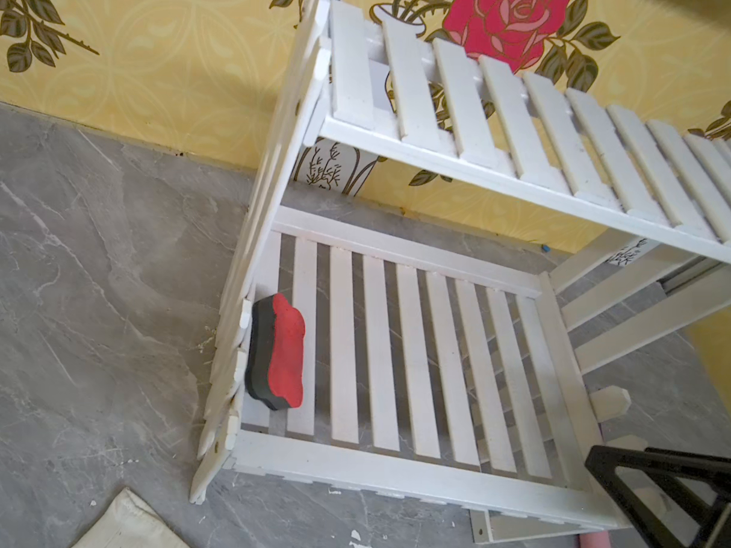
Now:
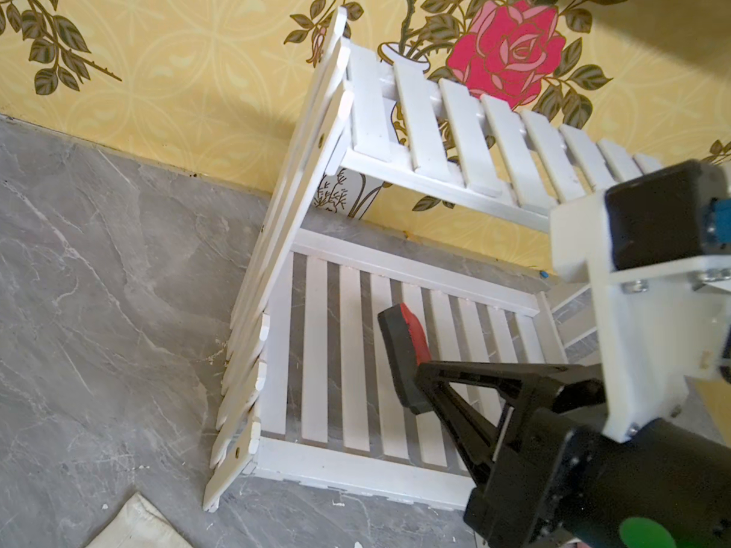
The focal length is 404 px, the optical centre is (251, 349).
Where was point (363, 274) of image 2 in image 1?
[355, 255]
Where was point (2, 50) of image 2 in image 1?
out of view
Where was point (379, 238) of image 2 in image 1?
[375, 216]
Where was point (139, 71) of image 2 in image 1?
[117, 44]
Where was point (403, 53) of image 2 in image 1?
[397, 15]
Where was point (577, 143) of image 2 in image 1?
[584, 108]
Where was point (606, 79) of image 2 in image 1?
[613, 37]
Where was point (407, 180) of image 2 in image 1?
[397, 150]
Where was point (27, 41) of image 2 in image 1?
out of view
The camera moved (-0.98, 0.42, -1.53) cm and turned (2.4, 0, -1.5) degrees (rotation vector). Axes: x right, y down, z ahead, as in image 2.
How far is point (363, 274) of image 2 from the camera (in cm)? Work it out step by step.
In image 1: (355, 255)
Lens distortion: small
With the camera's turn undone = (355, 255) rotated by (-2.4, 0, 1.5) degrees = (356, 275)
Disparity in x = 356 - 363 = -7 px, too small to triangulate
Estimated depth ≈ 37.5 cm
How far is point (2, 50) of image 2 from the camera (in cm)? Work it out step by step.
In image 1: out of view, so can't triangulate
Estimated depth ≈ 48.7 cm
